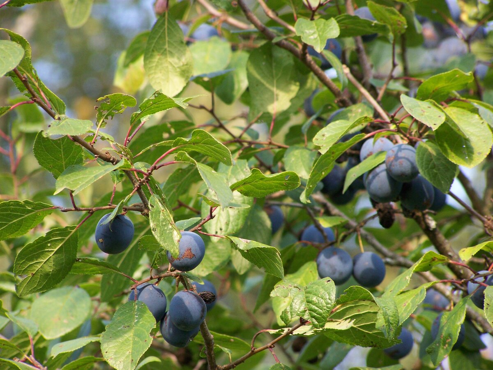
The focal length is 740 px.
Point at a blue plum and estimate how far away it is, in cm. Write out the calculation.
Position in the image: (114, 234)
Opposite edges: (99, 248), (129, 218)
Apparent size = sqrt((129 - 99)^2 + (248 - 218)^2) = 42 px
Real size: about 2.4 cm
Depth = focal length * real size / apparent size = 740 * 2.4 / 42 = 42.3 cm
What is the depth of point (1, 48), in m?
0.39
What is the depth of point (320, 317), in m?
0.41
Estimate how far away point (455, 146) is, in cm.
47.3
